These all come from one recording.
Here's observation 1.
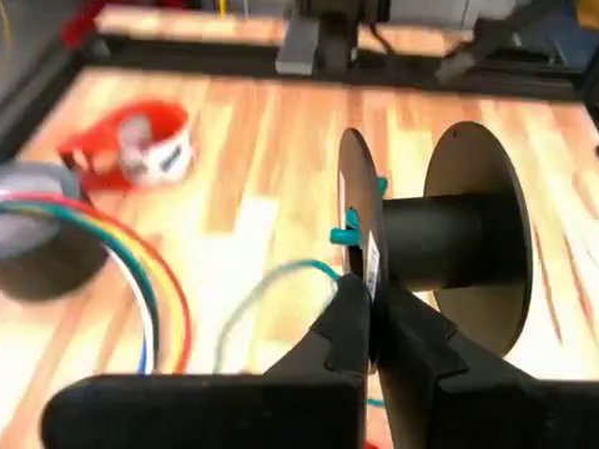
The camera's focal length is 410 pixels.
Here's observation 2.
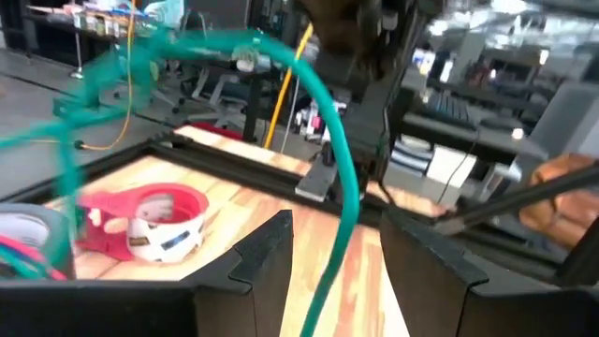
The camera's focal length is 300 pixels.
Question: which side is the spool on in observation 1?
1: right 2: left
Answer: 1

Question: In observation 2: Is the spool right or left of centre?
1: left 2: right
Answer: 1

